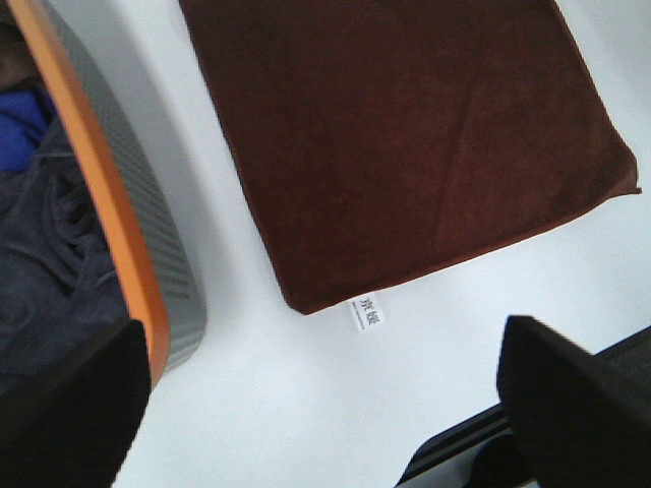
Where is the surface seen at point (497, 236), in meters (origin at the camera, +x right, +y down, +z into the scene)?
(0.157, 0.013, 0.454)

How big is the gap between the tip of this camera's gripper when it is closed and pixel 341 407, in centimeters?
33.2

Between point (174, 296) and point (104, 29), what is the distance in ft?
0.95

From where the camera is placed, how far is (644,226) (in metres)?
0.46

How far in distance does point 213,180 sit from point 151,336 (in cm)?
22.9

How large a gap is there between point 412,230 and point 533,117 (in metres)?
0.16

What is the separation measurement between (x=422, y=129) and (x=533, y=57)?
5.10 inches

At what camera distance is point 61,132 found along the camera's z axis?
0.39 meters

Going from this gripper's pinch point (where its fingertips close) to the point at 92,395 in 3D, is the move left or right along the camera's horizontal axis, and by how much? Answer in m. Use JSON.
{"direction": "left", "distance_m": 0.042}

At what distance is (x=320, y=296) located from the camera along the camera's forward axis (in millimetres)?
441

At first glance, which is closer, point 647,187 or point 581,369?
point 581,369

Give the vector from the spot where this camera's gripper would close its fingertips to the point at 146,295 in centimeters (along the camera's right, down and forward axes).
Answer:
(-8.9, 0.5, 13.2)

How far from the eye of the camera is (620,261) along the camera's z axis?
0.45 meters

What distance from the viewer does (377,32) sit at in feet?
1.58

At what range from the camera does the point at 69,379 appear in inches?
3.45

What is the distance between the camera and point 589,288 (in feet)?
1.47

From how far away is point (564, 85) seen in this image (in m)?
0.48

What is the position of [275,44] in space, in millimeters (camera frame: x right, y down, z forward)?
(-46, -169, 479)

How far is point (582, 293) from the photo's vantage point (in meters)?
0.45

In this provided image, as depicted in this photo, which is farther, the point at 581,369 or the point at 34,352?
the point at 34,352

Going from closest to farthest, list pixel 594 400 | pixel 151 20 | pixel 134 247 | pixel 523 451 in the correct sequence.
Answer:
pixel 594 400 < pixel 523 451 < pixel 134 247 < pixel 151 20

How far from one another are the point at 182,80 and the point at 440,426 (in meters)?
0.39

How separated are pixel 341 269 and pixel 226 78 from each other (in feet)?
0.68

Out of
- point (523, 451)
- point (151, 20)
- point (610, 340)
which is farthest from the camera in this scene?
point (151, 20)

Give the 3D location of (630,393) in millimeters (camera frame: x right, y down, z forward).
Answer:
(51, 29, 84)

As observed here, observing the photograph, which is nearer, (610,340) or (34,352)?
(34,352)

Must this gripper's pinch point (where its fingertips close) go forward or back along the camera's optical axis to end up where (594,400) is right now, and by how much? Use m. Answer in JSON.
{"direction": "back", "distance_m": 0.036}
